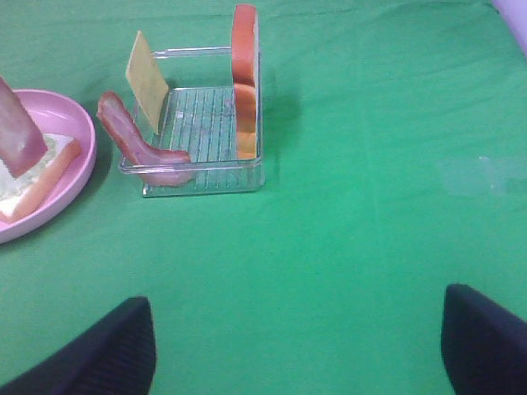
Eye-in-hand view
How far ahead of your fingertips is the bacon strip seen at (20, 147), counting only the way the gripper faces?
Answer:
I'd say 31.0 cm.
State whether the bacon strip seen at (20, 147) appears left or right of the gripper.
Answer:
Should be left.
